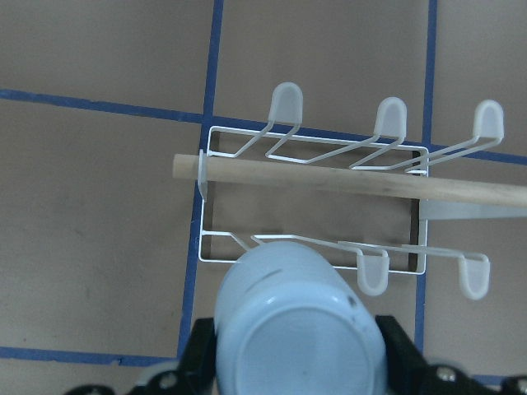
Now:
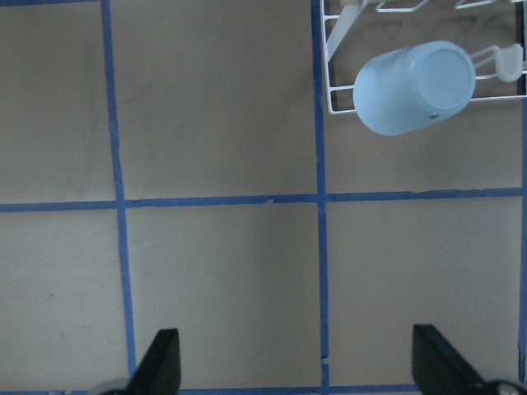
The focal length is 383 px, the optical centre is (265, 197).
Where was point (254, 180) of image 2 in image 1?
[99, 332]
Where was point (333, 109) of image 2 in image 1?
[204, 257]
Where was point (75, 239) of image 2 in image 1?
out of view
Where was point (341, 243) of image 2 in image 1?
out of view
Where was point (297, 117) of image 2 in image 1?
[163, 260]
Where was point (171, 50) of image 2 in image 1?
[20, 163]
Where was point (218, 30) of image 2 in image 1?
[82, 149]
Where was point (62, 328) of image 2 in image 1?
out of view
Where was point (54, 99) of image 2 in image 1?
out of view
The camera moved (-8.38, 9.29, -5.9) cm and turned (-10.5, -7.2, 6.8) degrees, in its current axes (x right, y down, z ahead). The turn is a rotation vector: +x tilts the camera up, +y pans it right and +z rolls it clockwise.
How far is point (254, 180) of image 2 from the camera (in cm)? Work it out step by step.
In image 1: (99, 332)
Lens distortion: small
Corrected for the turn = (99, 332) rotated by (10.5, 7.2, -6.8) degrees = (171, 267)
Shift in y = 267 − 180 = 87 px
Pixels from centre = 267 − 197 = 70 px
Depth = (focal length × move down − pixels from centre × move ahead) / shift = (383 × 9.29 − 70 × (-5.9)) / 87 = (3558.07 − (-413)) / 87 = 3971.07 / 87 = 45.6 cm
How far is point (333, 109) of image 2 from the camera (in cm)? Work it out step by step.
In image 1: (204, 257)
Lens distortion: small
Corrected for the turn = (204, 257) rotated by (10.5, 7.2, -6.8) degrees = (256, 190)
Shift in y = 190 − 109 = 81 px
Pixels from centre = 190 − 197 = -7 px
Depth = (focal length × move down − pixels from centre × move ahead) / shift = (383 × 9.29 − (-7) × (-5.9)) / 81 = (3558.07 − 41.3) / 81 = 3516.77 / 81 = 43.4 cm
